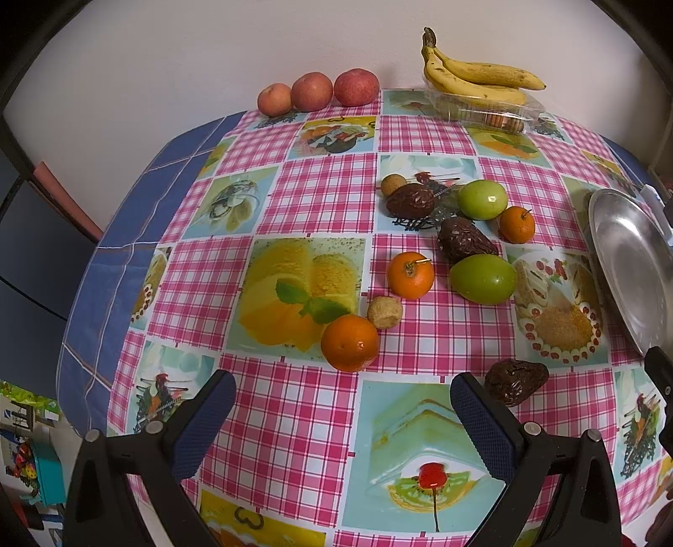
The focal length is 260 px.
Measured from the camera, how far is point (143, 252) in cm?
30.0

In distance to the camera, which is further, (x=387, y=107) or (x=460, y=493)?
(x=387, y=107)

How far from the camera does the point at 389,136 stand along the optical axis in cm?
29.2

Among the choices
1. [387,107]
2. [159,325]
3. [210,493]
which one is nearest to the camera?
[210,493]

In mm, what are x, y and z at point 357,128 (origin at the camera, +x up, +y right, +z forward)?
(241, 24, 315)

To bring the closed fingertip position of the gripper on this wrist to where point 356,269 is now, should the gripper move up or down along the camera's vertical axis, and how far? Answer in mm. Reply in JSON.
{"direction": "up", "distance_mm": 57}

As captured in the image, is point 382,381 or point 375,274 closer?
point 382,381

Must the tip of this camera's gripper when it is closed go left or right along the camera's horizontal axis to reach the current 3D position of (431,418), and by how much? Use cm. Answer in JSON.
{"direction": "right", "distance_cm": 6.4}

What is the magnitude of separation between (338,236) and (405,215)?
0.07 m

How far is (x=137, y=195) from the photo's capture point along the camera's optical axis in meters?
0.40

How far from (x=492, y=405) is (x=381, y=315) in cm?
11.1

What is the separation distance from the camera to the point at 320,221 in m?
0.25

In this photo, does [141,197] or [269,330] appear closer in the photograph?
[269,330]

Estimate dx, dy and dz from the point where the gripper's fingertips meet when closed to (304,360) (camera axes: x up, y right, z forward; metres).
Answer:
(-0.015, -0.028, 0.065)

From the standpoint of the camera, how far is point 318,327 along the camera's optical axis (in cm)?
20.5

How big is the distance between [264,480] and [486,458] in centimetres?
16.1

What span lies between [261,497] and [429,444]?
131 mm

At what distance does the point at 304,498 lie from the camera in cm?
14.3

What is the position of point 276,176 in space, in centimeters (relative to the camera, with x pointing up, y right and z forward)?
(15.2, -8.1, 29.9)

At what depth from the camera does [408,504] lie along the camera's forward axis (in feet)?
0.43

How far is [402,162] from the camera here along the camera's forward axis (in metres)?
0.27

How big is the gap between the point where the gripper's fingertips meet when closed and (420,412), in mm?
80

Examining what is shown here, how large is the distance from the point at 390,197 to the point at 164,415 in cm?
30.4

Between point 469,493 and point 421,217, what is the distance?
0.23m

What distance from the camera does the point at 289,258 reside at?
0.24 metres

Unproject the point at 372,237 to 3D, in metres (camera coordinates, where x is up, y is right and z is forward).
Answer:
(0.053, 0.029, 0.232)

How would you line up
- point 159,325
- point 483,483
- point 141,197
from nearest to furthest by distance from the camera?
point 483,483 < point 159,325 < point 141,197
